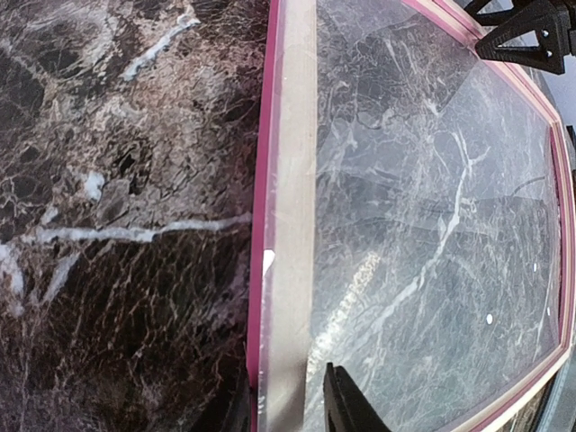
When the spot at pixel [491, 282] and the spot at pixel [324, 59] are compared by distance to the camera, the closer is the spot at pixel [324, 59].
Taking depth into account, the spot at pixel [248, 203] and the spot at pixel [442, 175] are 12.0 cm apart.
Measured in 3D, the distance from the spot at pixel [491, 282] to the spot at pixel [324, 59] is 18.4 cm.
